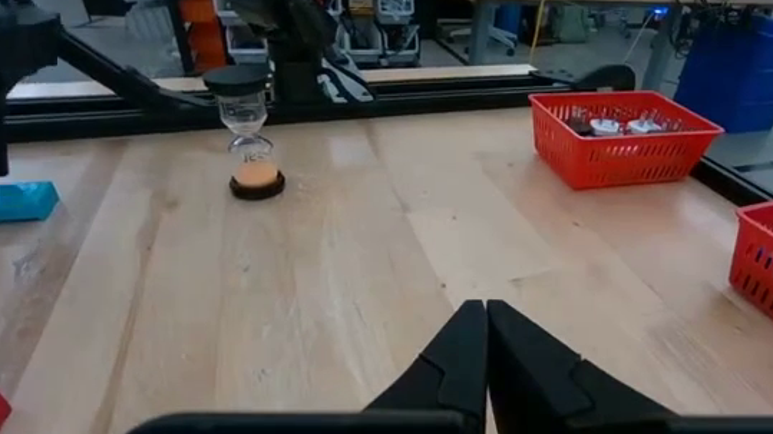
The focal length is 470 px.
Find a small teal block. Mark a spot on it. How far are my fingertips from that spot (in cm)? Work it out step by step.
Where the fingertips would meet: at (484, 319), depth ≈ 10.9 cm
Small teal block: at (23, 201), depth ≈ 34.2 cm
Ahead = object depth - fingertip depth = 34.2 - 10.9 = 23.3 cm
Right of the fingertips ≈ -31.8 cm
Down from the fingertips ≈ -4.7 cm
Distance = sqrt(ahead^2 + right^2 + down^2) = sqrt(23.3^2 + (-31.8)^2 + (-4.7)^2) = 39.7 cm
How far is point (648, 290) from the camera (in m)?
0.327
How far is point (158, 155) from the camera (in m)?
0.448
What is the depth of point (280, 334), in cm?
27.5
